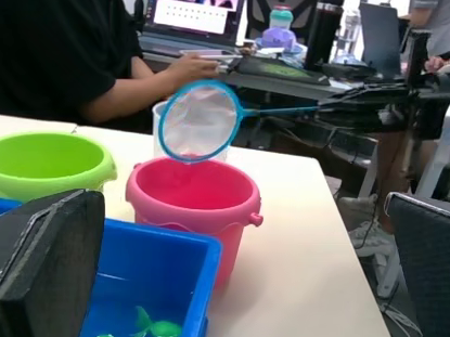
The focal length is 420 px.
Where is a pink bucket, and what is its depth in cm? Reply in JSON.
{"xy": [207, 197], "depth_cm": 39.6}
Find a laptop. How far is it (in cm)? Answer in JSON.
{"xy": [193, 11], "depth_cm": 127.5}
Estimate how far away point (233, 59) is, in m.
1.141
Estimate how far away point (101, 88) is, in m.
0.900
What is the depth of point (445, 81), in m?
0.347
